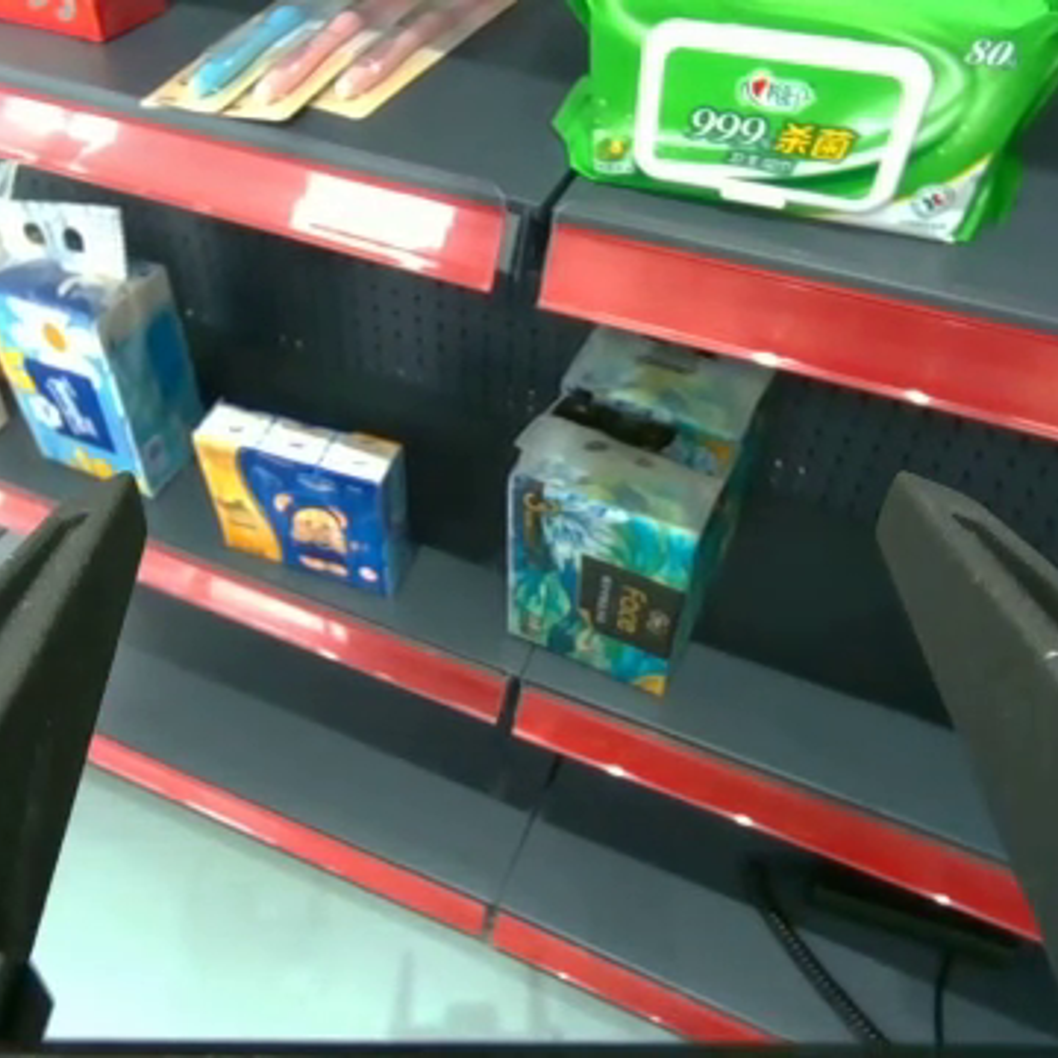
Width across the small blue box near (x=301, y=486), please. Give it in inches. -> The small blue box near (x=301, y=486): about 6 inches.
how far the dark teal box near (x=639, y=515) from the small blue box near (x=301, y=486)
Give it in inches. -> Close to 10 inches.
The small blue box near (x=301, y=486) or the dark teal box near (x=639, y=515): which one is farther away from the camera? -> The small blue box, by depth.
